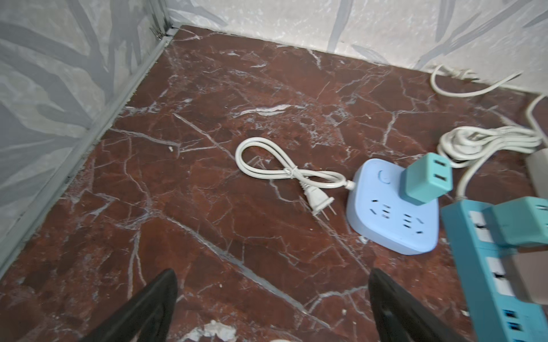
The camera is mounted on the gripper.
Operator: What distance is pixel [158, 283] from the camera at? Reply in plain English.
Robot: Pixel [158, 283] lies at roughly 8.2 cm from the camera.
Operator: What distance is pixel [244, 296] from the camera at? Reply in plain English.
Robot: Pixel [244, 296] lies at roughly 20.1 cm from the camera.
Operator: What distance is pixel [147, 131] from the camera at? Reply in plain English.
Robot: Pixel [147, 131] lies at roughly 28.4 cm from the camera.
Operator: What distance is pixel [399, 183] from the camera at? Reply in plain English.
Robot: Pixel [399, 183] lies at roughly 24.6 cm from the camera.
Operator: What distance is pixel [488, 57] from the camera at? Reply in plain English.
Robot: Pixel [488, 57] lies at roughly 41.1 cm from the camera.
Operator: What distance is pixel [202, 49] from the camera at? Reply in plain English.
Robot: Pixel [202, 49] lies at roughly 38.3 cm from the camera.
